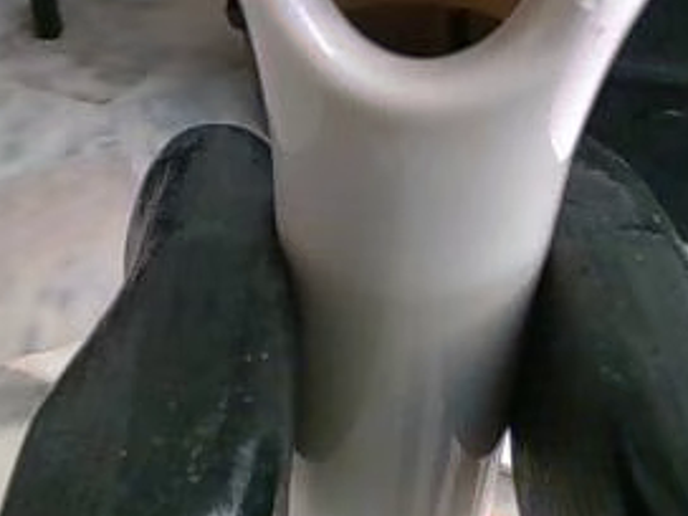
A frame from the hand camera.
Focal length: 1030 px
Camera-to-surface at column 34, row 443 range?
Somewhere near 2.7in.

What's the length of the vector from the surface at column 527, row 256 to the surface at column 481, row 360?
Somewhere around 0.4in.

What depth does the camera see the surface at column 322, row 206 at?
Estimated at 2.8in.

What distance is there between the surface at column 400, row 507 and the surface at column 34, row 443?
Somewhere around 1.5in.

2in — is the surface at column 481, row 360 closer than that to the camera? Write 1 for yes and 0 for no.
0

